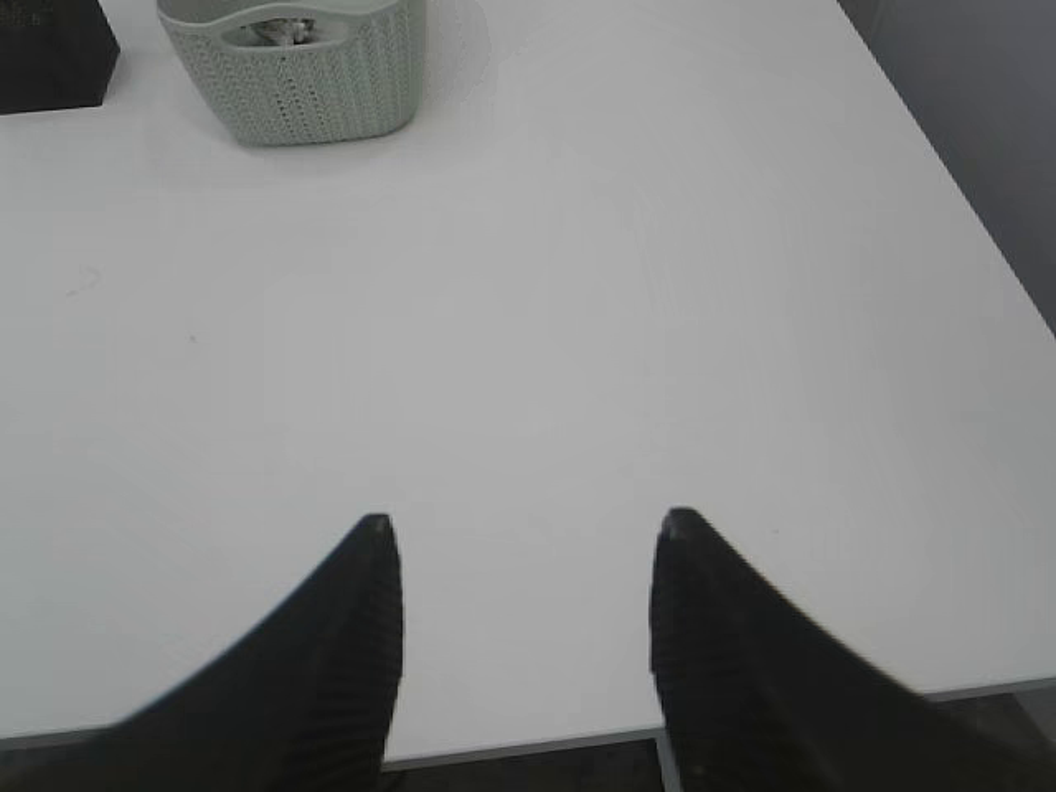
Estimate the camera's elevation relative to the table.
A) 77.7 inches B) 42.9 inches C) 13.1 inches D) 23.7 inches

C

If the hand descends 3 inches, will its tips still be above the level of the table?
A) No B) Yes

B

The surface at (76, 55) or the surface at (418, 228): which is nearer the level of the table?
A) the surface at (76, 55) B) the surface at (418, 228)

B

